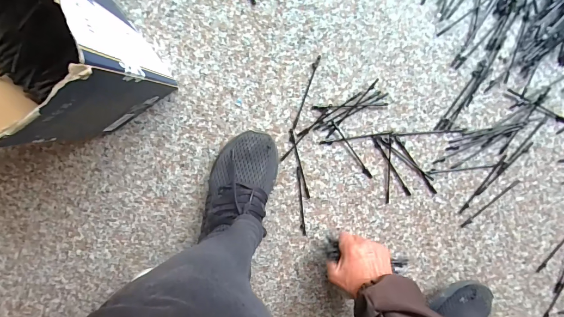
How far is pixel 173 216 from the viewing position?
1.647 feet

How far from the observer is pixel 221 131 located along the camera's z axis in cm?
48.1

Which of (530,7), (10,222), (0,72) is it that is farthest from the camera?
(10,222)

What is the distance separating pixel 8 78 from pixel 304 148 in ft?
1.281

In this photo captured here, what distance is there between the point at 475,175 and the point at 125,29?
0.551m

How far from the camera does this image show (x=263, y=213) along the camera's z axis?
1.466ft

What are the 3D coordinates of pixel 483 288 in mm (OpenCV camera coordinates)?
(317, 204, 478)

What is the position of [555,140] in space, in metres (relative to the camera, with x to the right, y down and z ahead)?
(0.436, -0.029, 0.484)

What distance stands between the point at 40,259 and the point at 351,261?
510 millimetres

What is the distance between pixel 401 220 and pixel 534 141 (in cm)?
24.2

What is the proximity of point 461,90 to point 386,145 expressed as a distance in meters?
0.142

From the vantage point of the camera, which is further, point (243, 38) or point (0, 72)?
point (243, 38)

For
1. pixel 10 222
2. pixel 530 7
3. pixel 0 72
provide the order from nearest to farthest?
1. pixel 0 72
2. pixel 530 7
3. pixel 10 222

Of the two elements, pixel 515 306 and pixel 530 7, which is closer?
pixel 530 7

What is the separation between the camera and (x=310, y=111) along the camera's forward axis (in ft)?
1.564

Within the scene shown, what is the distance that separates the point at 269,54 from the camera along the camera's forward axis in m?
0.460

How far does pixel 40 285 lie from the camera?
0.518 m

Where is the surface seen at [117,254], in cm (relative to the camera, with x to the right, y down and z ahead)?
(-27.6, 16.1, 51.1)

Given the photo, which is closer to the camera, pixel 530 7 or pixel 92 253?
pixel 530 7

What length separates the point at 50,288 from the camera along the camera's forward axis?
1.708 feet

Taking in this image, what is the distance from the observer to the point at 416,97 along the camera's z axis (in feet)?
1.556

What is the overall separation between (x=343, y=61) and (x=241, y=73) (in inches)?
6.18

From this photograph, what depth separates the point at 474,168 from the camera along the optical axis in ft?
1.608
